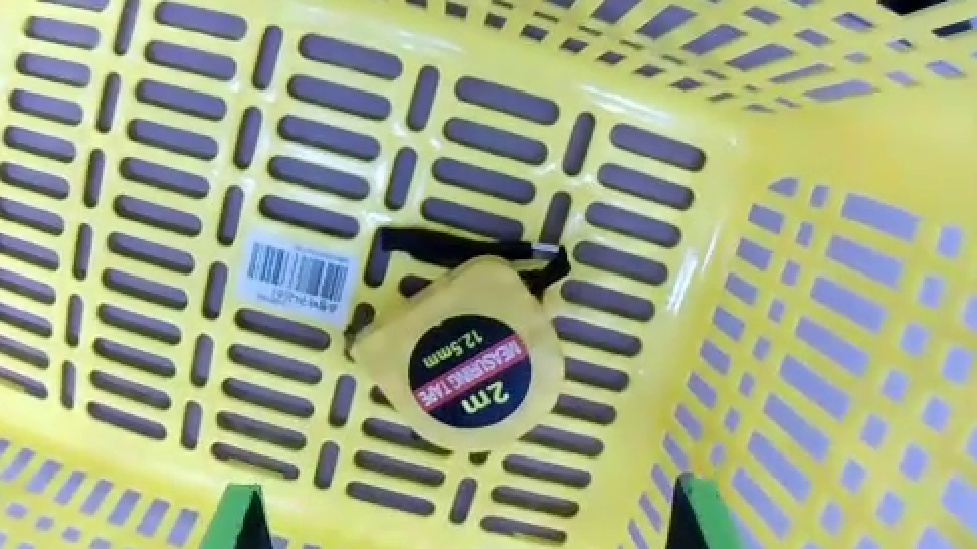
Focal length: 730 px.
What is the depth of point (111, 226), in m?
0.24
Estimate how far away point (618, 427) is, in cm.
26.3
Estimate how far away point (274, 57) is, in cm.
23.3
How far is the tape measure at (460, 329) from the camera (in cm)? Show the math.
True size ~ 6.9 cm
Endpoints: (445, 446), (472, 241)
Size in the image = sqrt((472 - 445)**2 + (446 - 241)**2) = 207 px
Distance = focal length * true size / size in the image = 730 * 6.9 / 207 = 24.3 cm
